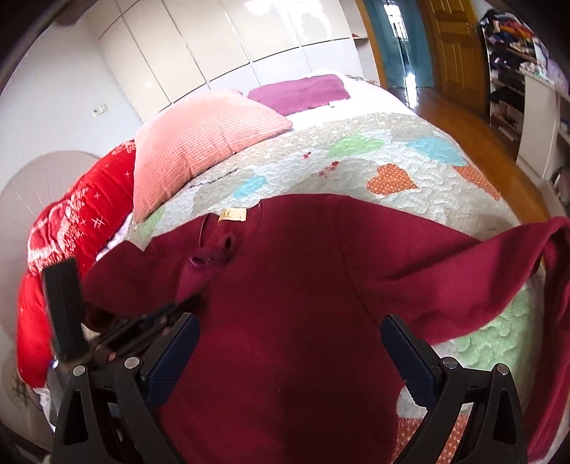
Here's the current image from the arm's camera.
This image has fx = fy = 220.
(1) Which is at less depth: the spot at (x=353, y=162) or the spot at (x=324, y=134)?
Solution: The spot at (x=353, y=162)
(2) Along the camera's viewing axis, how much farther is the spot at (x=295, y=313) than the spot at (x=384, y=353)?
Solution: About 4.6 cm
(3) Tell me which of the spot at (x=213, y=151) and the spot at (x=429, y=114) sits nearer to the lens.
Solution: The spot at (x=213, y=151)
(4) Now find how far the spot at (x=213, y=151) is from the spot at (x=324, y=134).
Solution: About 23.4 cm
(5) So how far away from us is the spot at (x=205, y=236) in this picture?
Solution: About 29.5 cm
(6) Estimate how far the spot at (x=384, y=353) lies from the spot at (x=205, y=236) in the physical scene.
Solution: About 26.3 cm
